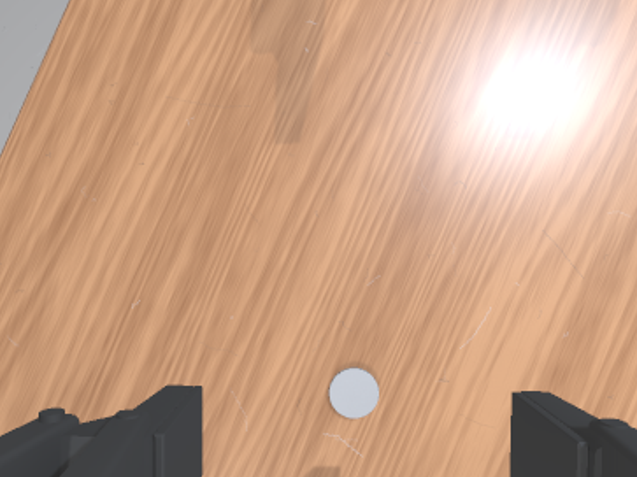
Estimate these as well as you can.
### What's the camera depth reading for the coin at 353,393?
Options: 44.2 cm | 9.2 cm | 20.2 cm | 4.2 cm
20.2 cm

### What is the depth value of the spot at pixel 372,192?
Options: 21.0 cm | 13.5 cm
21.0 cm

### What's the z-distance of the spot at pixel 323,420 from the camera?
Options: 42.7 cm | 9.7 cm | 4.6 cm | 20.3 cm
20.3 cm

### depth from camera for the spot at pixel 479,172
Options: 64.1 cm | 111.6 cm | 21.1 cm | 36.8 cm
21.1 cm

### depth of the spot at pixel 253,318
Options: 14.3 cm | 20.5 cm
20.5 cm

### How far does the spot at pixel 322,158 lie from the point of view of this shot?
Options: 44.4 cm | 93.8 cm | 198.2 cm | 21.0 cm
21.0 cm

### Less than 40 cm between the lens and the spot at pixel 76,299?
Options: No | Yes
Yes

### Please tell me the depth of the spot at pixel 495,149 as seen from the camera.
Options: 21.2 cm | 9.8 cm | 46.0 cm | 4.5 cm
21.2 cm

